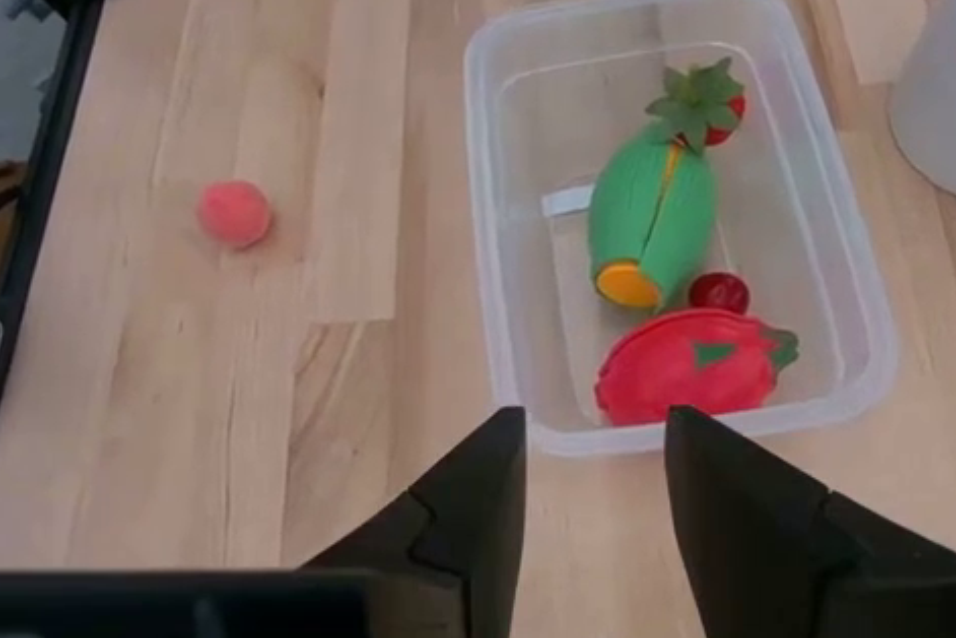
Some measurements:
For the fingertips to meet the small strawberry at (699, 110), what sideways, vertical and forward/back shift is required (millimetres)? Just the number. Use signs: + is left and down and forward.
(-50, -42, 182)
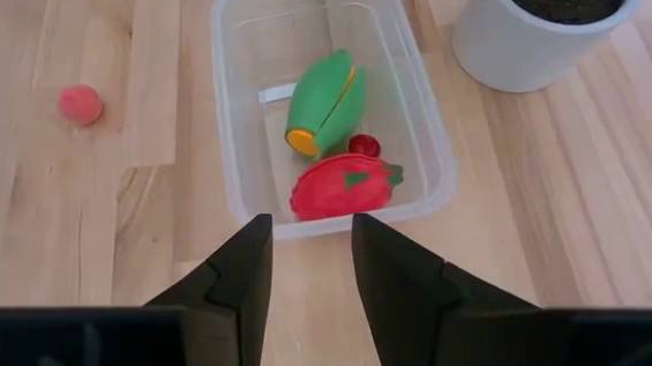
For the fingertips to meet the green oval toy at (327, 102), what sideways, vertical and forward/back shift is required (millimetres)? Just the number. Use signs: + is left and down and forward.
(-18, -6, 159)
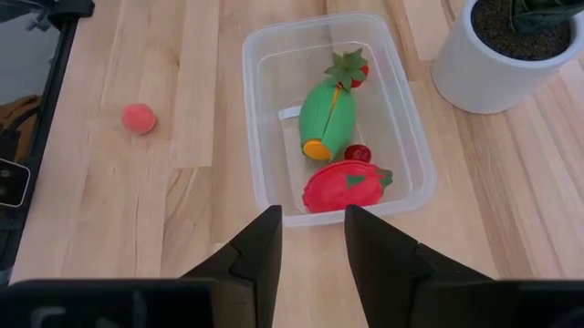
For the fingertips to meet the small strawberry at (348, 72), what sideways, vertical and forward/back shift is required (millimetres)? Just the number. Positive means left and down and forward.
(-40, -41, 184)
